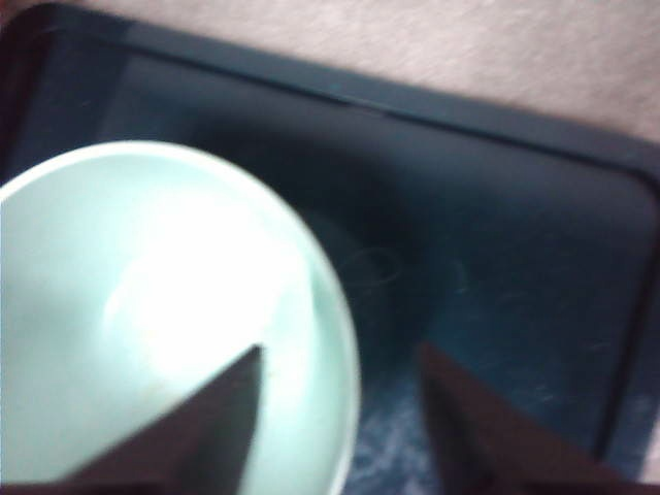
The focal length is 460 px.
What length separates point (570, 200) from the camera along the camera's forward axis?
0.498 feet

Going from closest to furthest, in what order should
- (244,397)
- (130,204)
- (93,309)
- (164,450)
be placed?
1. (164,450)
2. (244,397)
3. (130,204)
4. (93,309)

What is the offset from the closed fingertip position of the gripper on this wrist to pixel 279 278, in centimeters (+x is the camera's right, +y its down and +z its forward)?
(-2.1, -1.9, 3.4)

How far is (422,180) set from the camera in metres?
0.160

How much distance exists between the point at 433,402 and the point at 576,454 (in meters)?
0.036

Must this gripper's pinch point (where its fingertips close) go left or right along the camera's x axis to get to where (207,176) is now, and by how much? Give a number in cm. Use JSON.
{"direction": "left", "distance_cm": 3.4}

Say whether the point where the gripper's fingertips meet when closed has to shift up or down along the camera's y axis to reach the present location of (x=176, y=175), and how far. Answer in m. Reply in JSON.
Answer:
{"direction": "up", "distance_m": 0.048}

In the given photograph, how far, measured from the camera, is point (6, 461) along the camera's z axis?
0.135 meters

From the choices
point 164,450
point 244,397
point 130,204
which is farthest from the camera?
point 130,204

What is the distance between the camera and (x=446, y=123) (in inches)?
6.17

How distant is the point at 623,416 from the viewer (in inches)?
5.67

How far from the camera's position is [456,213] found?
157mm

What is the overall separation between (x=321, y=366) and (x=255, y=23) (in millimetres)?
129

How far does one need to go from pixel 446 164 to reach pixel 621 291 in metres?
0.068

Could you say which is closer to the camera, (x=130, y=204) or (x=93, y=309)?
(x=130, y=204)

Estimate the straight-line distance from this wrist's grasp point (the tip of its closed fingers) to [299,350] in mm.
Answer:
20

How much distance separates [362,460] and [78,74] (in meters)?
0.179

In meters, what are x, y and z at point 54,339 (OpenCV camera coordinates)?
(-0.093, 0.031, 0.153)

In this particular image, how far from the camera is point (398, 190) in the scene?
0.161 metres

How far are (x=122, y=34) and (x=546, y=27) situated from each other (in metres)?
0.154

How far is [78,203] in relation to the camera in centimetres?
13.1

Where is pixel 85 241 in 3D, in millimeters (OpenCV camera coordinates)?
(-78, -1, 144)

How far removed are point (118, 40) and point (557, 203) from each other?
170mm

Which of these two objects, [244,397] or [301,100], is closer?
[244,397]

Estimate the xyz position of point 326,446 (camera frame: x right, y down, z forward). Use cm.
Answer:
(-0.3, 4.9, 11.4)

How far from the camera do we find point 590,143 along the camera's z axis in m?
0.148

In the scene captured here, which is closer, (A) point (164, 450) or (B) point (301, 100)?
(A) point (164, 450)
